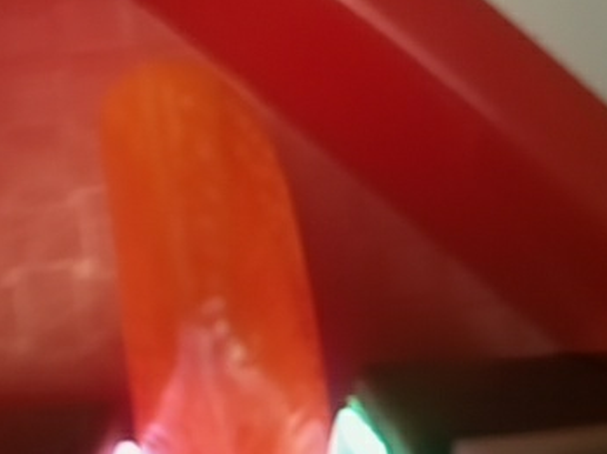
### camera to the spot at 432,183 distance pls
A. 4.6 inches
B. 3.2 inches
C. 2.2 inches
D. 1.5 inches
B

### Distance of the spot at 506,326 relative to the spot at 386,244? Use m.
0.022 meters

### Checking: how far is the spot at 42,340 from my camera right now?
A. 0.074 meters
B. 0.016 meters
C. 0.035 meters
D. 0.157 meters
A

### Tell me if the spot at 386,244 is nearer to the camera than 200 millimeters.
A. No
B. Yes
B

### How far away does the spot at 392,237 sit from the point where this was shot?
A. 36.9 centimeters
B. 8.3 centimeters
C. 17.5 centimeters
B

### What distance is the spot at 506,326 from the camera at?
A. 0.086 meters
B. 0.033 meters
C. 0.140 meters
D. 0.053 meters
A

